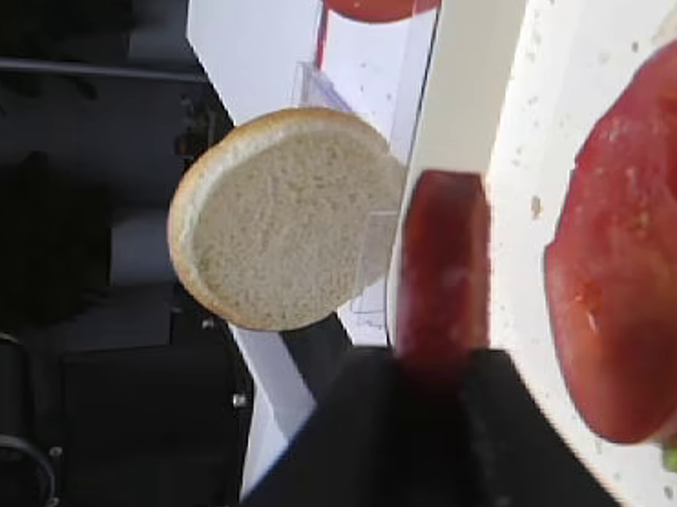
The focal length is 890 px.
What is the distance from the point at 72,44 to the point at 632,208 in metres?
3.08

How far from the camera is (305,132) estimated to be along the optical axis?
0.982 ft

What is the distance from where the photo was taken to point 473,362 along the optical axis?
0.11 meters

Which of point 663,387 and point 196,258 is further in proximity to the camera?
point 196,258

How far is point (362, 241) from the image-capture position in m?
0.33

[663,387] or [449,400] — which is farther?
[663,387]

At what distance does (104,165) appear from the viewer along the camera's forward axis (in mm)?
3583

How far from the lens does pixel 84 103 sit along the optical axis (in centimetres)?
348.8

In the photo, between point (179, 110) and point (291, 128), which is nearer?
point (291, 128)

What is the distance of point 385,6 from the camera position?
0.926 feet

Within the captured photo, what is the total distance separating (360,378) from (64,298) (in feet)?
12.22

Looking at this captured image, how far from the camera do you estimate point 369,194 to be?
323 millimetres

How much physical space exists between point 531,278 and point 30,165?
3482mm

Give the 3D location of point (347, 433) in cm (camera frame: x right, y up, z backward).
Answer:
(0.1, -1.9, -9.5)

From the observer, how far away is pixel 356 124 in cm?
30.8

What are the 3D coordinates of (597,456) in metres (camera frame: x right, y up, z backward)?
(0.068, -0.053, -0.234)

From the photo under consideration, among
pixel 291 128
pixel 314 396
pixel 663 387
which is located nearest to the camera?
pixel 663 387

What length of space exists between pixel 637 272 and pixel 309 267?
0.18m

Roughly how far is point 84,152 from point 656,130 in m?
3.55

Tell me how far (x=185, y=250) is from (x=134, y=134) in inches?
133.50

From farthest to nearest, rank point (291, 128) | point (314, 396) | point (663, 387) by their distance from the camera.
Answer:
1. point (314, 396)
2. point (291, 128)
3. point (663, 387)

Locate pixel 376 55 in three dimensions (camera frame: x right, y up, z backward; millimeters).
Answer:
(16, 85, -379)

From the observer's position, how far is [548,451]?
0.294 feet
